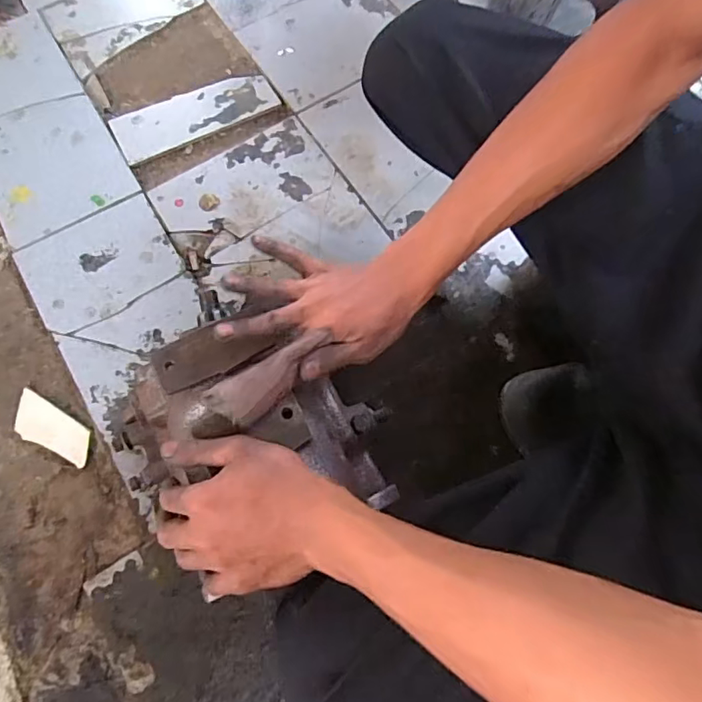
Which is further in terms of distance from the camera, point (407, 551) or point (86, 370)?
point (86, 370)

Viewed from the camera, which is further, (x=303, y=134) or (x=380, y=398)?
(x=303, y=134)

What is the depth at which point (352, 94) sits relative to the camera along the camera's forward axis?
75.5 cm

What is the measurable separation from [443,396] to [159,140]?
0.526 metres

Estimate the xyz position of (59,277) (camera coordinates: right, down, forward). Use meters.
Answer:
(-0.380, -0.095, 0.634)

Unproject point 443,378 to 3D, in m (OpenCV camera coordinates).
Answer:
(0.107, 0.028, 0.672)

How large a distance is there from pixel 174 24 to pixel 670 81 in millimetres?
724

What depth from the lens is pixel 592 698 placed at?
0.729 ft

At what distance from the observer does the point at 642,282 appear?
438 millimetres

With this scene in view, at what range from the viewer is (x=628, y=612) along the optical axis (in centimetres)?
24.2

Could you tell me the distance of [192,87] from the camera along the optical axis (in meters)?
0.742

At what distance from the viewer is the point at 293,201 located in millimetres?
705

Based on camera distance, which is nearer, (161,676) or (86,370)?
(161,676)

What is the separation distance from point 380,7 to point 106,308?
2.107 feet

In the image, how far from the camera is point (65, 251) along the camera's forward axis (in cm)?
64.4

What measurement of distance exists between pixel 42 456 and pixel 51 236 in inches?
11.18

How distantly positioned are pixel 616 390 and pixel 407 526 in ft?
0.684

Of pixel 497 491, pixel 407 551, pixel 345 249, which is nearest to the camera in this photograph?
pixel 407 551

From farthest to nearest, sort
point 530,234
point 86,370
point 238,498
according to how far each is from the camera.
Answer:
point 86,370, point 530,234, point 238,498

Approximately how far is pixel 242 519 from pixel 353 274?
8.34 inches

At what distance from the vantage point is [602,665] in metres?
0.226

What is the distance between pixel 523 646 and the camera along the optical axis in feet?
0.803

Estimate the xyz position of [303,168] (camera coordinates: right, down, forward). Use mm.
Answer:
(-69, -260, 718)
